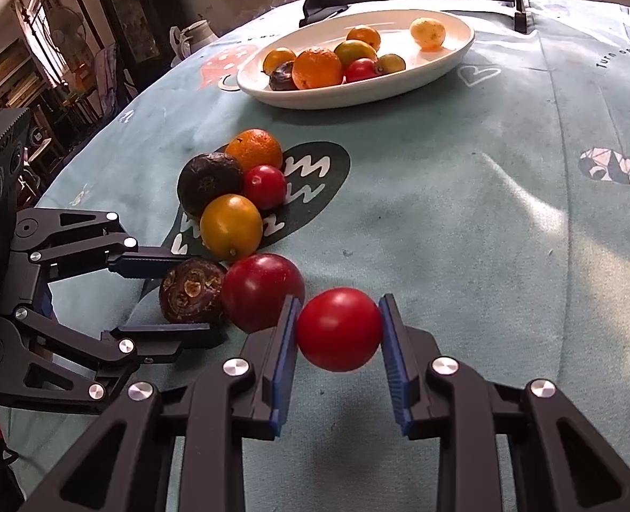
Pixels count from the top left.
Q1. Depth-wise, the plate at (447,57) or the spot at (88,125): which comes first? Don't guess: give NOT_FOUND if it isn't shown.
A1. The plate at (447,57) is the nearer one.

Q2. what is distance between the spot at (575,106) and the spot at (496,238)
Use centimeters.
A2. It comes to 15.1 centimeters.

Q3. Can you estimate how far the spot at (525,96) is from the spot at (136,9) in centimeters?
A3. Just about 183.2 centimeters.

